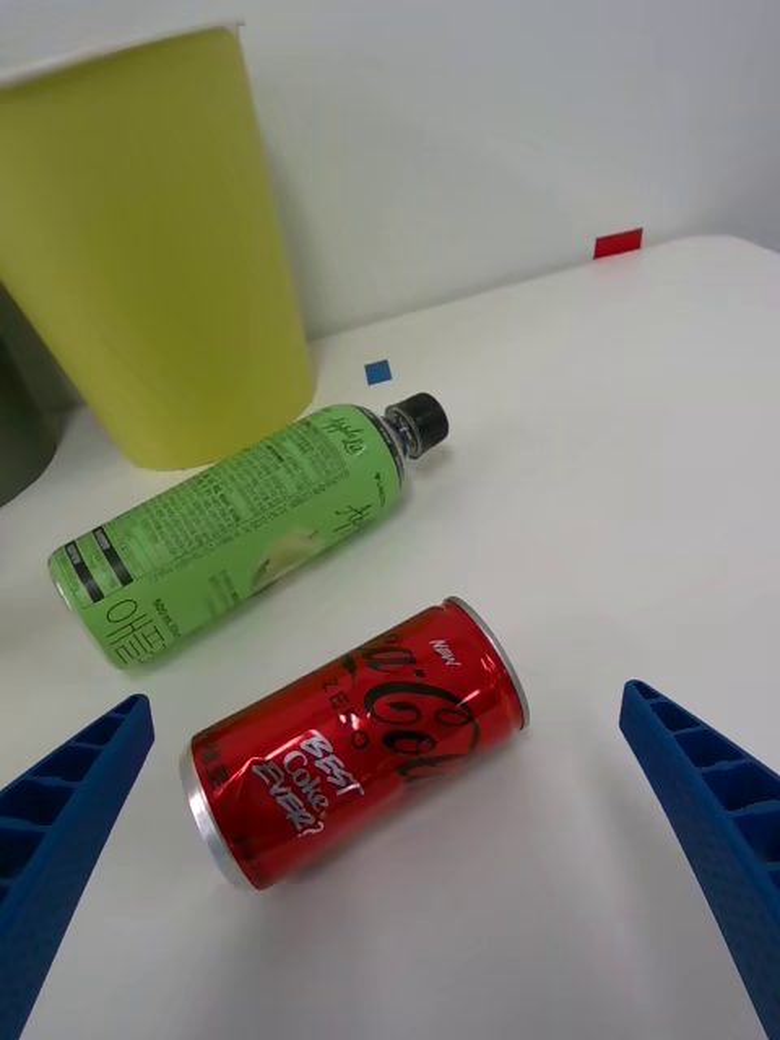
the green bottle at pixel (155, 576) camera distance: 27.1 cm
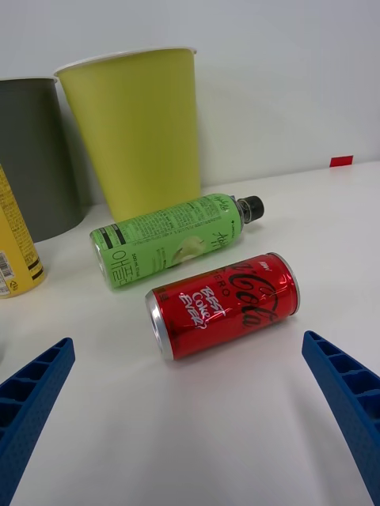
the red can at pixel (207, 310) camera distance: 20.8 cm
